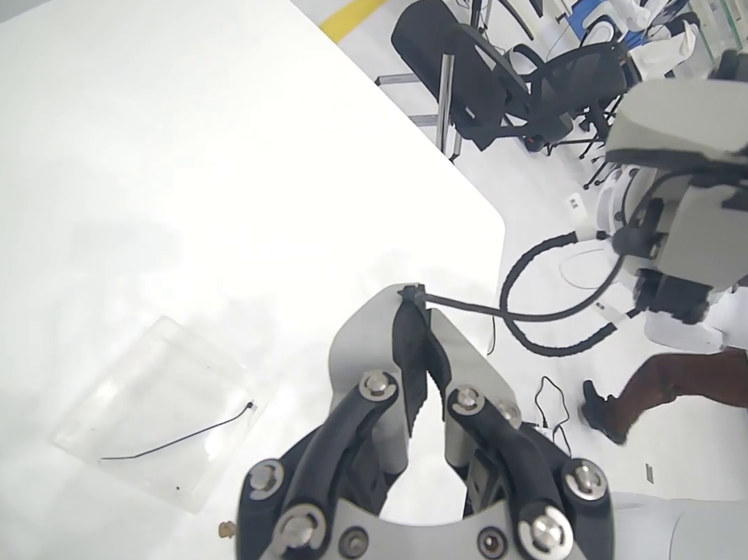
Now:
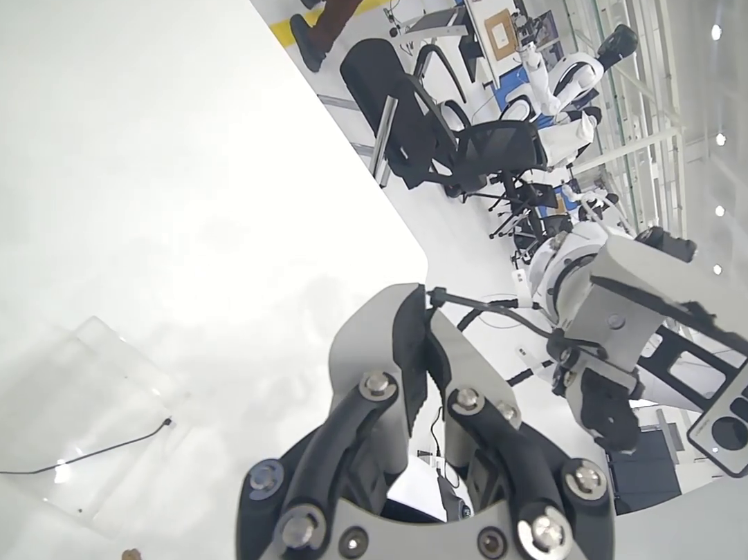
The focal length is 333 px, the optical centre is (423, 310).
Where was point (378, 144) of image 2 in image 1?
[441, 110]
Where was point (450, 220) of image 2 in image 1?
[537, 179]
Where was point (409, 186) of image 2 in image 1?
[481, 147]
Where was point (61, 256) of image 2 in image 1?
[141, 266]
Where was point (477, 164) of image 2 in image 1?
[556, 103]
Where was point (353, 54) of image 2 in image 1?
[403, 21]
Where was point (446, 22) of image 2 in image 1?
out of view
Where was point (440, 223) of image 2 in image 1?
[526, 182]
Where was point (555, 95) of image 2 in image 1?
[642, 5]
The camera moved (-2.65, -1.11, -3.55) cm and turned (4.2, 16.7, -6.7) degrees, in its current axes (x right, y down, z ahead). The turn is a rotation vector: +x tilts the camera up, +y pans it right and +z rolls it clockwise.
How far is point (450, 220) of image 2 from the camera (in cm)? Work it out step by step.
Match in image 1: (537, 179)
Lens distortion: small
Corrected for the turn = (537, 179) rotated by (-4.2, -16.7, 6.7) degrees = (446, 221)
Shift in x = 446 - 450 = -4 px, too small to triangulate
Depth by eye ~ 298.5 cm
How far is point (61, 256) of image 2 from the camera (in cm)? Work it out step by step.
Match in image 1: (141, 266)
Lens distortion: too large to triangulate
Depth by eye ~ 21.1 cm
